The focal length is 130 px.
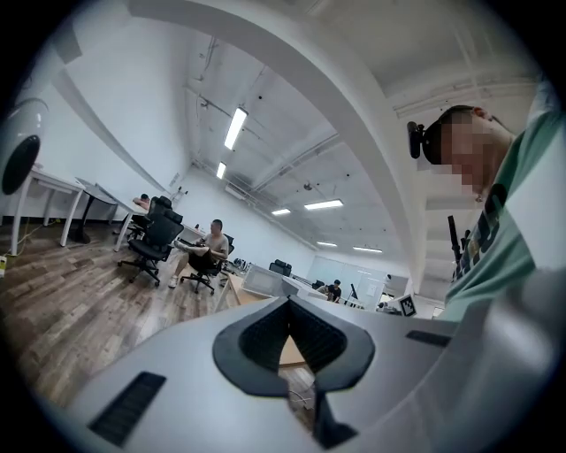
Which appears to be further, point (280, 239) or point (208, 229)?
point (280, 239)

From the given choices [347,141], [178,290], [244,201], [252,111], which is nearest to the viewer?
[347,141]

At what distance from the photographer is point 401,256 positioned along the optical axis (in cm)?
428.5

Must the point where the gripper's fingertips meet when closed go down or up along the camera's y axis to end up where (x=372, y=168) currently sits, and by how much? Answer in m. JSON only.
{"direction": "up", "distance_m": 0.578}

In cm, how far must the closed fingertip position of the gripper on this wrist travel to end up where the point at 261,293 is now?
125.3

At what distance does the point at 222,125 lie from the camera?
8.690 feet

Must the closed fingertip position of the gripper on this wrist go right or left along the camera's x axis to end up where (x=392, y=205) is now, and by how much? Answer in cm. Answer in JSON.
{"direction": "right", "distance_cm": 116.4}

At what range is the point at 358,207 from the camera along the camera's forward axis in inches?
155.69

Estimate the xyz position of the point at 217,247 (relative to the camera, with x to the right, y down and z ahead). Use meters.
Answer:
(-1.242, 0.339, 2.315)

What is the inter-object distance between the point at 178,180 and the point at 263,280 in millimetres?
5568

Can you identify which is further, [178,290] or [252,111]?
[252,111]

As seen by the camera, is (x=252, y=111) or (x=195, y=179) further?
(x=195, y=179)

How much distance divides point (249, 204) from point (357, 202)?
14.309 ft

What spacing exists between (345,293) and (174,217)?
6270 mm

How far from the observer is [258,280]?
1.207 m

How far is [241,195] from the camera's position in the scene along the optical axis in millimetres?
5457

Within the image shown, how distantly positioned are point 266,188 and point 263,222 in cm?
171.8

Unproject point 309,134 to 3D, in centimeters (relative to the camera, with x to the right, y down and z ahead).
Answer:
(49.0, -186.2, 226.4)

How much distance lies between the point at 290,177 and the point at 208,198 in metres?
3.656

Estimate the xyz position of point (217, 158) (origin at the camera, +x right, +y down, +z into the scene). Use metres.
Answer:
(-2.448, -2.578, 4.257)

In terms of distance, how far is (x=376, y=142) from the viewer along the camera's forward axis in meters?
0.762

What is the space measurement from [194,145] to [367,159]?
16.551 ft

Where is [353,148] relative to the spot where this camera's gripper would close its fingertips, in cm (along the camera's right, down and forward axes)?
(53.8, -70.1, 79.2)

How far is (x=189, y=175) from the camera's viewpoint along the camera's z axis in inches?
188.09

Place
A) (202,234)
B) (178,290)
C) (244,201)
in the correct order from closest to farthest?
(178,290)
(202,234)
(244,201)

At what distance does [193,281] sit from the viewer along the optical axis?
2.222 m

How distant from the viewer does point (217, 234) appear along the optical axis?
235.9 centimetres
